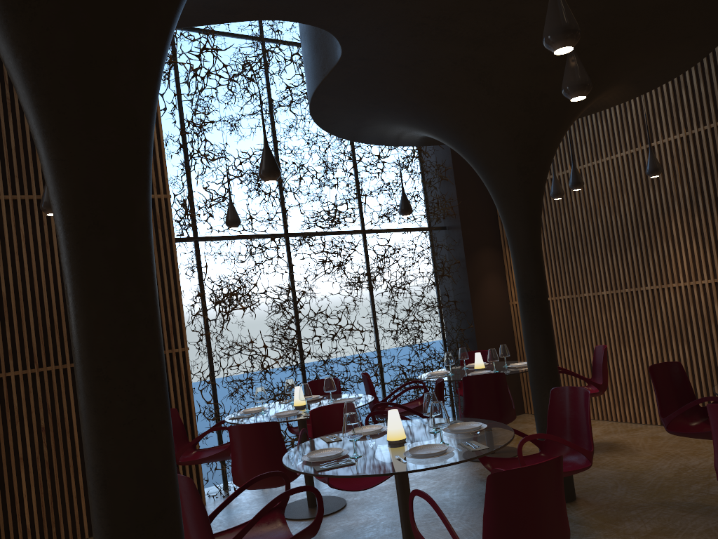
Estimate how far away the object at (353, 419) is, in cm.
481.2
